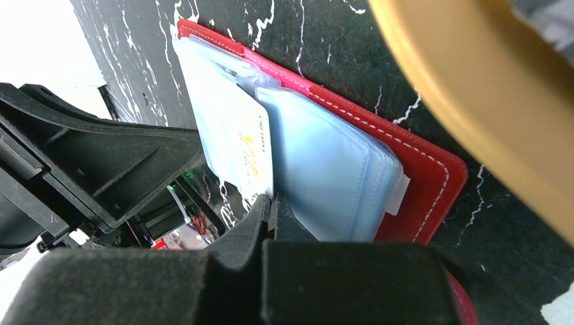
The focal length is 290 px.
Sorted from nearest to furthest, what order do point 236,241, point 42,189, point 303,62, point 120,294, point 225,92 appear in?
point 120,294
point 236,241
point 303,62
point 225,92
point 42,189

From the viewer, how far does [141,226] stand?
350mm

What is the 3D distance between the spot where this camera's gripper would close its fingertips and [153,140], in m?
0.091

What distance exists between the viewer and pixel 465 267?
9.4 centimetres

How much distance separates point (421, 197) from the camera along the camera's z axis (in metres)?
0.091

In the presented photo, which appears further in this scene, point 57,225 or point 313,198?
point 57,225

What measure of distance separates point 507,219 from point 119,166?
0.627ft

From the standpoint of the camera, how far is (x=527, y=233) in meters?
0.074

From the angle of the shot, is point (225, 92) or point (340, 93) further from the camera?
point (225, 92)

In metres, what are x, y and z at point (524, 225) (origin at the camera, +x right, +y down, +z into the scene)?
(0.060, 0.015, 0.073)

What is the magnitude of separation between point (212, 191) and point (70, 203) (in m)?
0.129

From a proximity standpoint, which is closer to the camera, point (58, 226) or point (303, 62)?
point (303, 62)

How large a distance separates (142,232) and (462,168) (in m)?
0.359

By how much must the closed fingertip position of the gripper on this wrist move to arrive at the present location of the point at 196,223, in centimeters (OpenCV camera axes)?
(-11.2, 5.8, 23.6)

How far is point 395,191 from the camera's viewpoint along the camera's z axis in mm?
95

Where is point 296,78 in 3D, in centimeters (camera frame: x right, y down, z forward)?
(0.3, -3.3, 11.1)

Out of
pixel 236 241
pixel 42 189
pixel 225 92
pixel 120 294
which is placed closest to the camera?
pixel 120 294

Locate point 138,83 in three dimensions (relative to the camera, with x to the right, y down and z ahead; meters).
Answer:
(-0.162, -0.089, 0.317)

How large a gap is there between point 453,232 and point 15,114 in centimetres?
21.4

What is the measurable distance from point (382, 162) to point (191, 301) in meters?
0.073

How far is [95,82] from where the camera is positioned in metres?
0.534

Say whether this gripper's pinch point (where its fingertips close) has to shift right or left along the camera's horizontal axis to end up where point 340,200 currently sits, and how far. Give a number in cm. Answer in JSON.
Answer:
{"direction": "right", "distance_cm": 2.8}

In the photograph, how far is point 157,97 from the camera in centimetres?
28.6

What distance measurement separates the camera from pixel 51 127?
0.164m

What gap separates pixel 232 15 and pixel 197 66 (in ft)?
0.108

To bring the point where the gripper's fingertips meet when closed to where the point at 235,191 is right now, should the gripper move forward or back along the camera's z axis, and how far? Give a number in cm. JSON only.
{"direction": "forward", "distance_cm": 8.3}

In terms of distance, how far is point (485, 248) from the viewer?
0.278 feet
